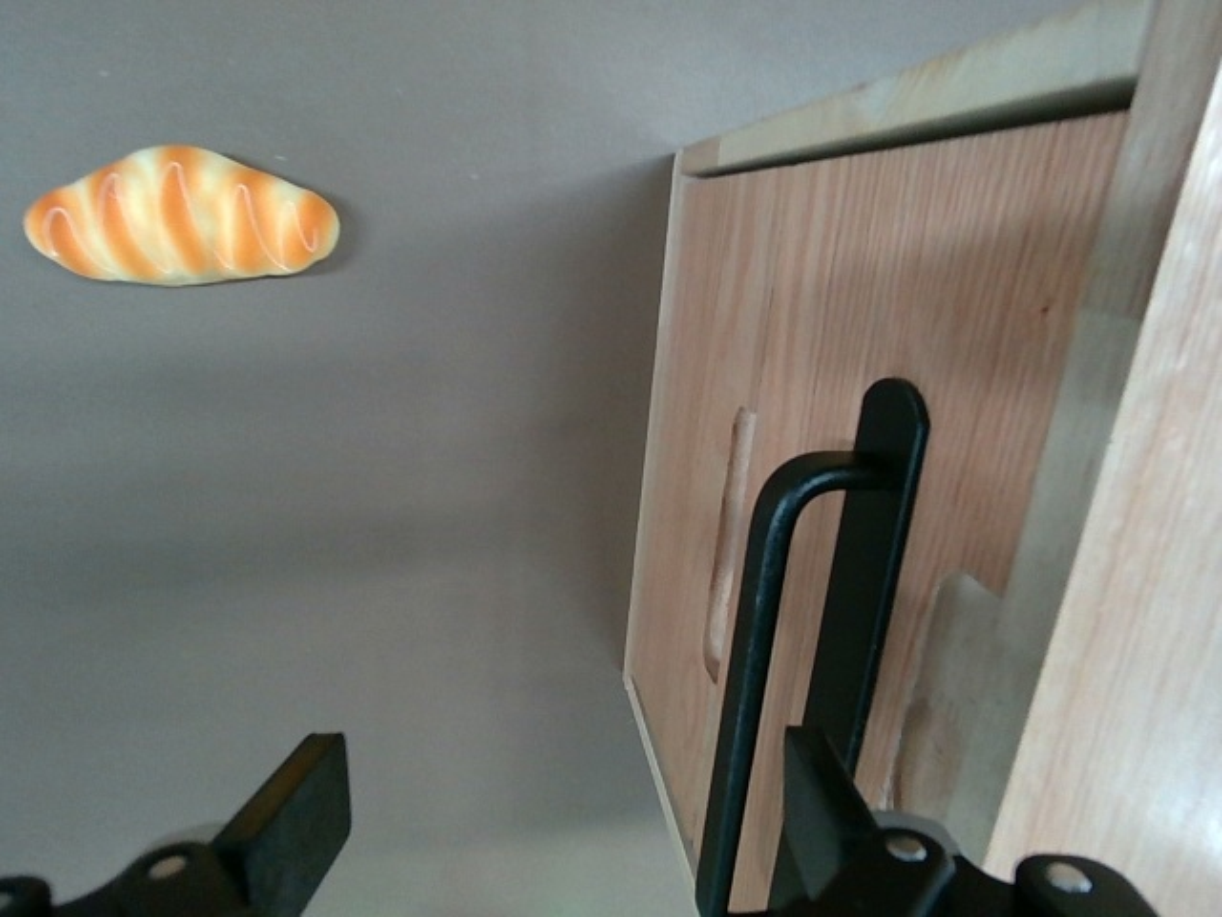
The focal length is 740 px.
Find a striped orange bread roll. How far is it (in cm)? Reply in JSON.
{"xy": [184, 216], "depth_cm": 34.3}
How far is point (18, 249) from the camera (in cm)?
36.6
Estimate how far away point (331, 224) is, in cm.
37.3
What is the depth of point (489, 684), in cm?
49.4
